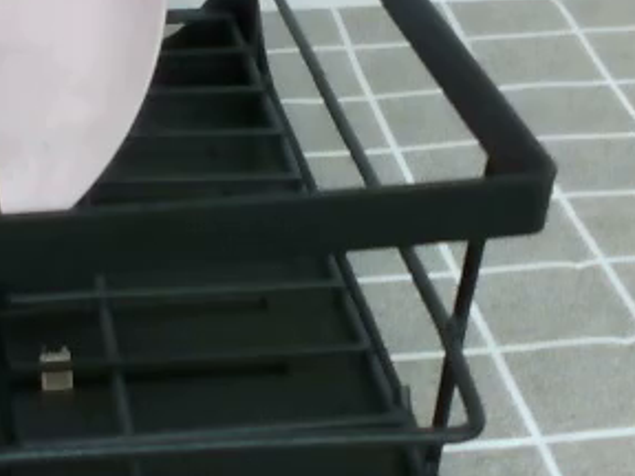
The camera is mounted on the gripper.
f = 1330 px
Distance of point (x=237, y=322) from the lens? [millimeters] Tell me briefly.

In camera coordinates, point (x=237, y=322) has a depth of 423 mm.

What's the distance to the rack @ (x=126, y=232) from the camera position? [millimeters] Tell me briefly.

The rack @ (x=126, y=232) sits 251 mm from the camera.

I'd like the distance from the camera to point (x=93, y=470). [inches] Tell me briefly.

Point (x=93, y=470) has a depth from the camera of 14.3 in.

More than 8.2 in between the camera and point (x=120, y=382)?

Yes.

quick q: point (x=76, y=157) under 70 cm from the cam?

Yes.

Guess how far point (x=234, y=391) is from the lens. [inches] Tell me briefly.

The estimated depth of point (x=234, y=391) from the camera is 15.7 in.

